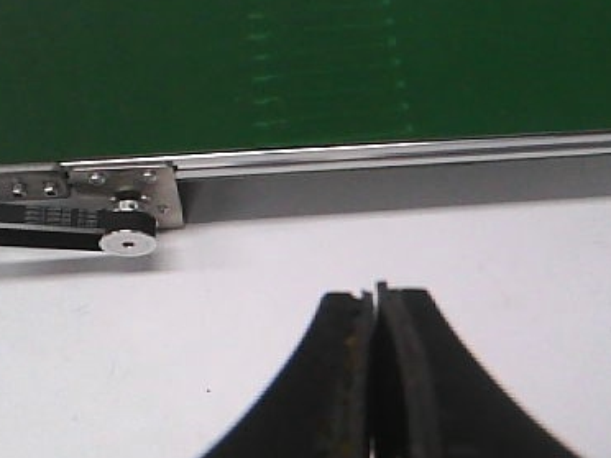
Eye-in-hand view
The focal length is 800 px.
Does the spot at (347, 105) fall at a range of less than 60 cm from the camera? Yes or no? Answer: yes
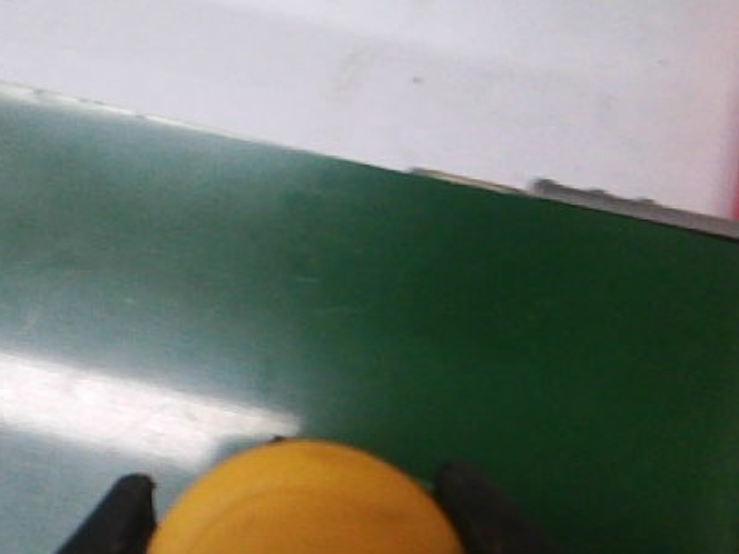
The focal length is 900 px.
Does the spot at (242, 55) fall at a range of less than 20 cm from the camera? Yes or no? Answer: no
